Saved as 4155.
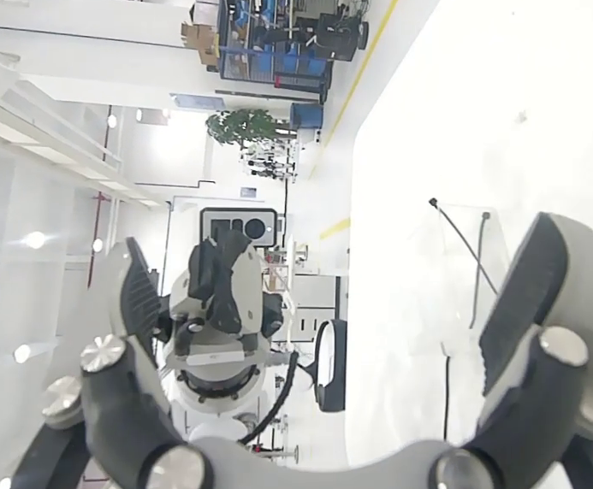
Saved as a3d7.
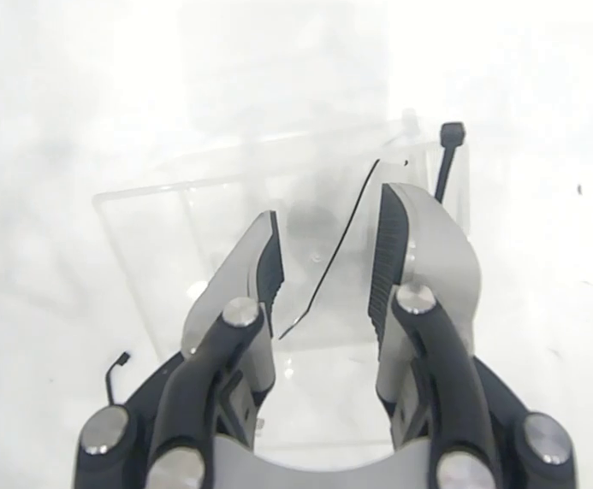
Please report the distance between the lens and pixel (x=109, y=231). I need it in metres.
Approximately 0.16 m

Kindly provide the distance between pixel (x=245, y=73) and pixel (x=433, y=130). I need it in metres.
Approximately 0.07 m

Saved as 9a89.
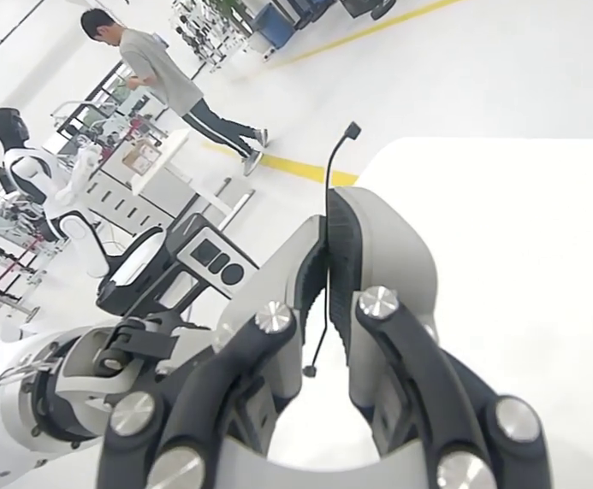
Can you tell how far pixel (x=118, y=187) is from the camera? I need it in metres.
Approximately 3.42 m

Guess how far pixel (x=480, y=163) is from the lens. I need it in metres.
Approximately 0.42 m

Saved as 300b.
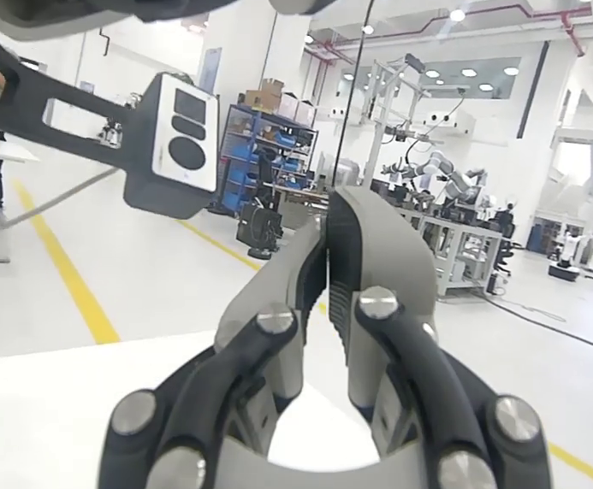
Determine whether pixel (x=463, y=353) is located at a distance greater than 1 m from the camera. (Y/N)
Y

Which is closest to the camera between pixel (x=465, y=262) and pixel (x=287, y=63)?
Pixel (x=465, y=262)

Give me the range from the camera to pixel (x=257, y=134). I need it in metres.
Approximately 5.38 m

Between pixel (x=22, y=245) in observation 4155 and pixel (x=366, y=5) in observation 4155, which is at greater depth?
Pixel (x=22, y=245) in observation 4155

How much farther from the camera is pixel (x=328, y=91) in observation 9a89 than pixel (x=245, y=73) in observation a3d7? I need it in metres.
2.90 m

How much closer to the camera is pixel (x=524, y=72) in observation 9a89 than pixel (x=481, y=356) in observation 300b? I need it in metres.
1.18 m

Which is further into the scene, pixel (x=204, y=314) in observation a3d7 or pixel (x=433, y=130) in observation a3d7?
Pixel (x=433, y=130) in observation a3d7

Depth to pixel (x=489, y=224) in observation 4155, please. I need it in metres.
Approximately 0.27 m

